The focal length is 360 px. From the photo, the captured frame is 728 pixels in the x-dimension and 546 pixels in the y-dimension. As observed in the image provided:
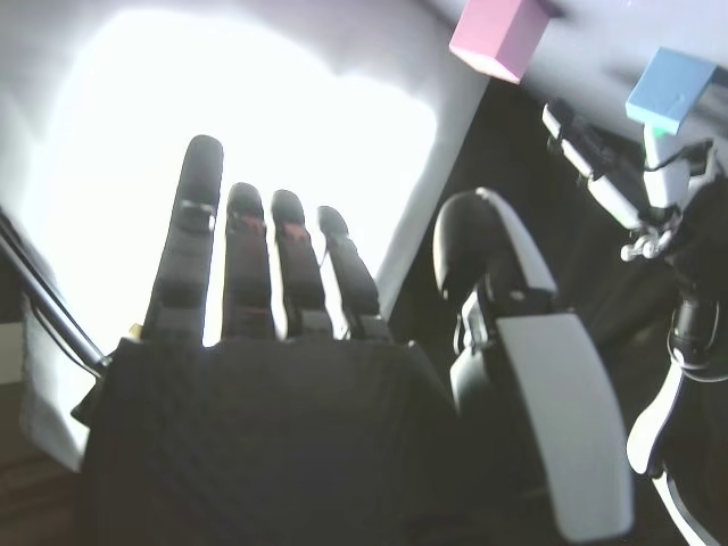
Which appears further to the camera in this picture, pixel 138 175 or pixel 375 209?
pixel 375 209

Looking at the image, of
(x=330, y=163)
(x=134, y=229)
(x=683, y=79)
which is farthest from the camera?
(x=330, y=163)

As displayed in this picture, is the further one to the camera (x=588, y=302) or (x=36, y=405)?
(x=588, y=302)

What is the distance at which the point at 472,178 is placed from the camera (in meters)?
0.868

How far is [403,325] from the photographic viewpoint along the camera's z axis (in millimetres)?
1013

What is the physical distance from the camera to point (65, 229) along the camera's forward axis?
0.381 m

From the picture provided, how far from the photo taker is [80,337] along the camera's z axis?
42.2cm

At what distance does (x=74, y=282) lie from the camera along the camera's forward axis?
417 mm

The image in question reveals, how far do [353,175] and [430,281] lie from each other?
1.341ft

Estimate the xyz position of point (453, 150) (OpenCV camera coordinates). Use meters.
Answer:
(0.195, -0.318, 0.804)

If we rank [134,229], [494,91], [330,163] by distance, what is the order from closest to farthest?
[134,229]
[330,163]
[494,91]

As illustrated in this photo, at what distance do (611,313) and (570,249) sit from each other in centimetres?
18.1

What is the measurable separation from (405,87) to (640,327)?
2.450ft

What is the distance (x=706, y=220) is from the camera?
0.707 meters

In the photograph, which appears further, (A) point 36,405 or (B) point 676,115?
(A) point 36,405

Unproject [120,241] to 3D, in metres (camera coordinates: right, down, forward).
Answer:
(-0.299, -0.063, 0.431)

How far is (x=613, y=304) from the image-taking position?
2.779 feet

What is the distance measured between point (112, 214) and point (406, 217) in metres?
0.575

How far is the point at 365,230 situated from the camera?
74.7 centimetres

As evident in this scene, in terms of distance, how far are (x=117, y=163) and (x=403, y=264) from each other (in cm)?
66.3

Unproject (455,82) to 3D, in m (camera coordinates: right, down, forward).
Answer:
(0.172, -0.403, 0.681)

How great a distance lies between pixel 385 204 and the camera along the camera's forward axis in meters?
0.746

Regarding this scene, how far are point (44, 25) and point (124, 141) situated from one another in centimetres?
11.5
